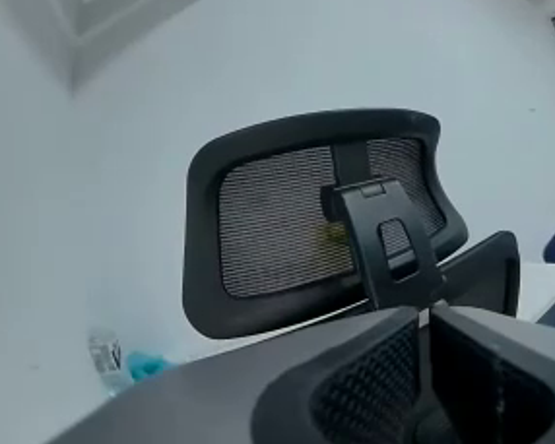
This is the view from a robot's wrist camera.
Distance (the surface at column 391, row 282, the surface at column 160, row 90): 35.4 in
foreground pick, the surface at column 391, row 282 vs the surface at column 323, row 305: The surface at column 391, row 282
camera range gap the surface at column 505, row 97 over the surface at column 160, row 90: 13.2 in
